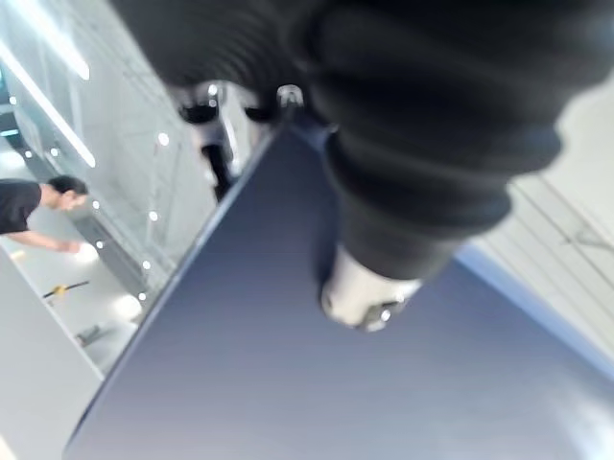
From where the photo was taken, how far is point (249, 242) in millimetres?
89

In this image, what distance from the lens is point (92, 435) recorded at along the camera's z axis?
0.125 meters

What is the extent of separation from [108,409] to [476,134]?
160 mm

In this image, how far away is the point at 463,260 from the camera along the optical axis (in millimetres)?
99

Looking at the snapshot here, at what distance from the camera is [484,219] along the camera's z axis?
2.33 inches

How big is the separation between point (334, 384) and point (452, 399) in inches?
1.86

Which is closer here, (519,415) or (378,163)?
(378,163)

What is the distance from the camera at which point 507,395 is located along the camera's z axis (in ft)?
0.362

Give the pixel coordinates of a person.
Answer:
[38,205]

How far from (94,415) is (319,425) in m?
0.098

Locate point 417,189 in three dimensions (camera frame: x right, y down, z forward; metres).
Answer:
(0.020, -0.009, 0.056)

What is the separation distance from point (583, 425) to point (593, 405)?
0.034ft

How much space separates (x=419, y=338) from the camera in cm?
10.1

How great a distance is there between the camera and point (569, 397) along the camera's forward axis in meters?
0.113

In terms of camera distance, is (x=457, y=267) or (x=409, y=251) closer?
(x=409, y=251)

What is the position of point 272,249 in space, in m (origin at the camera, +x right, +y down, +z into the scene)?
(-0.013, 0.004, 0.090)

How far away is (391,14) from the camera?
0.131 ft

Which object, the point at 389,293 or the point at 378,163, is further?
the point at 389,293
